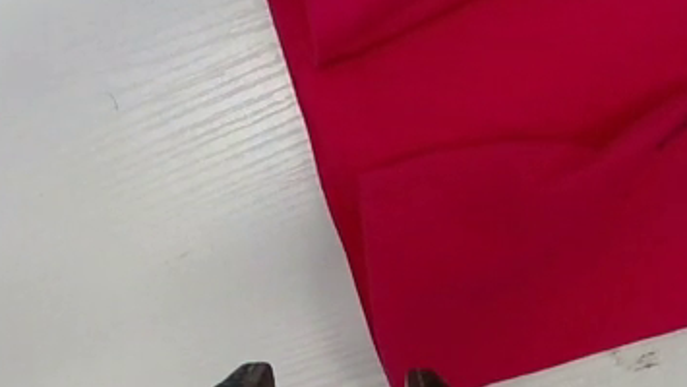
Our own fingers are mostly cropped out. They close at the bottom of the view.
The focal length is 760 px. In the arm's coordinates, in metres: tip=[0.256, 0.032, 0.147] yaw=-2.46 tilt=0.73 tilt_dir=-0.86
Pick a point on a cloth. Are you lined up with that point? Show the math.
Cloth: pixel (641, 78)
Spot straight below the gripper: (364, 286)
Error right in the picture: about 0.096 m
Error up in the picture: about 0.074 m
Picture right, in the arm's axes = (cos(yaw), sin(yaw)) = (cos(-2.46), sin(-2.46)) = (-0.777, -0.630)
Picture up, in the arm's axes = (-sin(yaw), cos(yaw)) = (0.630, -0.777)
Move = error right * picture right + error up * picture up = 0.096 * (-0.777, -0.630) + 0.074 * (0.630, -0.777) = (-0.028, -0.118) m
New position = tip + move = (0.256, 0.032) + (-0.028, -0.118) = (0.228, -0.086) m
Distance to move = sqrt((-0.028)^2 + (-0.118)^2) = 0.121 m
Lined up (within 0.02 m)? 0.121 >= 0.02, so no
